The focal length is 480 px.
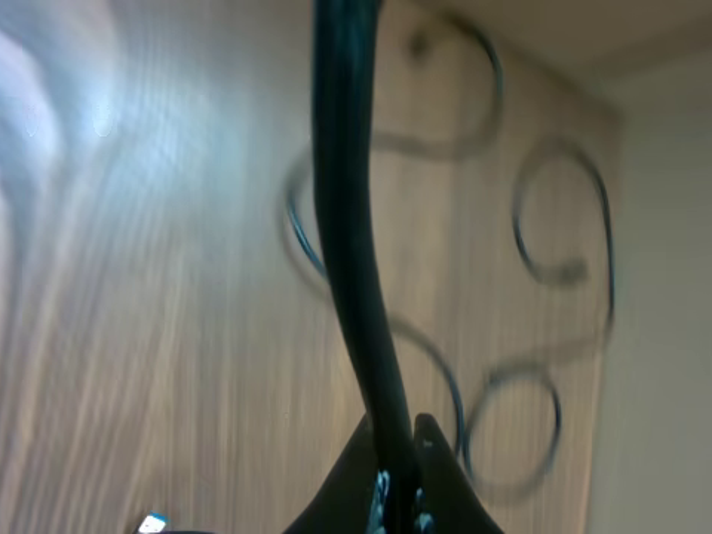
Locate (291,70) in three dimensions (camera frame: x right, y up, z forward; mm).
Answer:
(-48, 150, 374)

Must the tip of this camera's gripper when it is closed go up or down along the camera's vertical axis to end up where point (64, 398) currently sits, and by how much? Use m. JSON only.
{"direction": "down", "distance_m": 0.046}

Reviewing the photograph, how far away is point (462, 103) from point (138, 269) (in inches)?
12.61

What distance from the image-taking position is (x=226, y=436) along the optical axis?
356mm

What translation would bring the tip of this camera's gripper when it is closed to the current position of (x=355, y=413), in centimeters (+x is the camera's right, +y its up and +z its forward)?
(-0.8, -8.9, 31.3)

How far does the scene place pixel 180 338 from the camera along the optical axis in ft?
1.114

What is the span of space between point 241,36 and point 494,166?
0.266 meters

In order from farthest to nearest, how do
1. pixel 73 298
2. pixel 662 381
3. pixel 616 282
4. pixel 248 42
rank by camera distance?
pixel 616 282
pixel 662 381
pixel 248 42
pixel 73 298

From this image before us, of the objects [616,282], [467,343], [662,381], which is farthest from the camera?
[616,282]

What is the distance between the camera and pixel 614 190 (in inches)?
23.09

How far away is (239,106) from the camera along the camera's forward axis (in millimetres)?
356

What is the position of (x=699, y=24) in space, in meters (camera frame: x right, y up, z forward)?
(0.309, 0.219, 0.402)

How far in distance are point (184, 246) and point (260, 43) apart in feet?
0.523

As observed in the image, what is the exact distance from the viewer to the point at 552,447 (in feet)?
1.754

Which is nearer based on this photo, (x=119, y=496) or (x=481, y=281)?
(x=119, y=496)

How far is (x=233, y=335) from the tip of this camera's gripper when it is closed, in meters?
0.280

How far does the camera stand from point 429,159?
1.447ft

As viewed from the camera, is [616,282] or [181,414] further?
[616,282]

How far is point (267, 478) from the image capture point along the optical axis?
1.217 feet

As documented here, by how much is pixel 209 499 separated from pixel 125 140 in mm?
251

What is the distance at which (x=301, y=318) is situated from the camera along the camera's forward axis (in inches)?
15.07

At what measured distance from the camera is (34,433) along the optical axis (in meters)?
0.302

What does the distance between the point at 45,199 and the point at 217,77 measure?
0.135m

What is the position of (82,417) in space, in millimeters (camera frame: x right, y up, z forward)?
(-168, -93, 313)

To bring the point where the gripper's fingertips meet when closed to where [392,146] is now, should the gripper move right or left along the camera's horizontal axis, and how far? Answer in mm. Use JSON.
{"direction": "right", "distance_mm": 24}

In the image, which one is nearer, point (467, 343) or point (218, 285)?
point (218, 285)

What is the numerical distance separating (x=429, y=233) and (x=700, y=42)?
317mm
